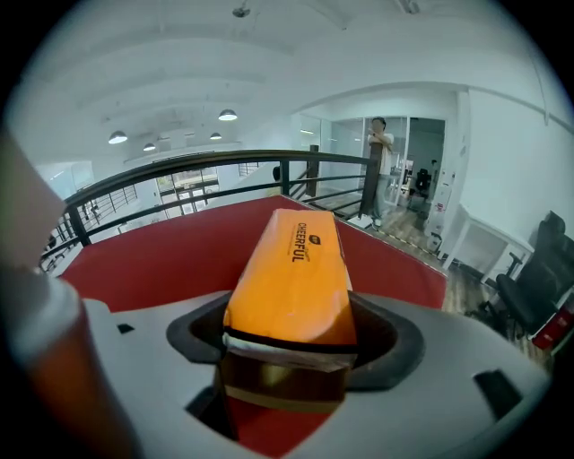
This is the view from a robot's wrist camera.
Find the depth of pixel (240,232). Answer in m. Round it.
approximately 0.44 m

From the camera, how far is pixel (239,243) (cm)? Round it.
approximately 38 cm

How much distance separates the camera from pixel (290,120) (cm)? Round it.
approximately 323 cm

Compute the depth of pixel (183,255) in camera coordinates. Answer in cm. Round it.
approximately 33 cm

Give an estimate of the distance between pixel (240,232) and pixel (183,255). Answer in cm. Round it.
approximately 19 cm

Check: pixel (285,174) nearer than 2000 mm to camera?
yes

